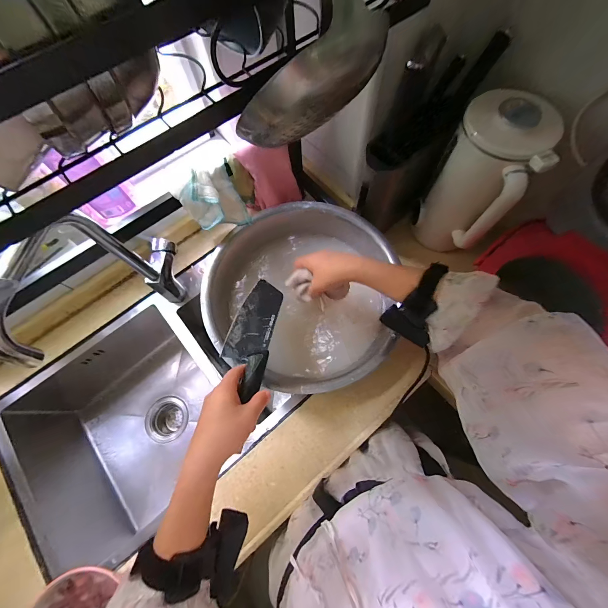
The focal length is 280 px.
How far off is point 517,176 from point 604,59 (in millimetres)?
192

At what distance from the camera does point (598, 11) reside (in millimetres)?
398

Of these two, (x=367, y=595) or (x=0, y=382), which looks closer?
(x=367, y=595)

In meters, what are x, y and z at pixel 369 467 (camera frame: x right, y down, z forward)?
(0.101, 0.250, 0.421)

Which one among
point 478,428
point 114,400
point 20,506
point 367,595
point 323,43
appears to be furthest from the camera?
point 114,400

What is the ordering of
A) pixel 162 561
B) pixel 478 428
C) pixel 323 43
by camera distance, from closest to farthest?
pixel 323 43
pixel 162 561
pixel 478 428

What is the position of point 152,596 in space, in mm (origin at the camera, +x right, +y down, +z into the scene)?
(-133, 256, 242)

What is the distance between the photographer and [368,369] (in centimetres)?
44.6

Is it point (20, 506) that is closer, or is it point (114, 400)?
point (20, 506)

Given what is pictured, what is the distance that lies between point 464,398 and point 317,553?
232 millimetres

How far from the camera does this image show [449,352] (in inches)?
16.42

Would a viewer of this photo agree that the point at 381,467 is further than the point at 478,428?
Yes

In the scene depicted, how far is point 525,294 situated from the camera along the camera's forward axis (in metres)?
0.61

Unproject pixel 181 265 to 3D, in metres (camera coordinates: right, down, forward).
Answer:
(-0.287, -0.091, 0.645)

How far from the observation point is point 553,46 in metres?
0.46

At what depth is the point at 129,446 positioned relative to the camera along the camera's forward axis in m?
0.70

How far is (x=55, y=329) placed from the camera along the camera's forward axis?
2.017 feet

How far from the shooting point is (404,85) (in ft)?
1.46

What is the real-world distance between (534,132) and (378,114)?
0.24 meters

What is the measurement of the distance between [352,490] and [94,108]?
0.47 m

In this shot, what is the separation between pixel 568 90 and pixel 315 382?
24.28 inches

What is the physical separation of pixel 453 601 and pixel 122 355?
3.037 feet

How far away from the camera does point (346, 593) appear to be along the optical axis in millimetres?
233
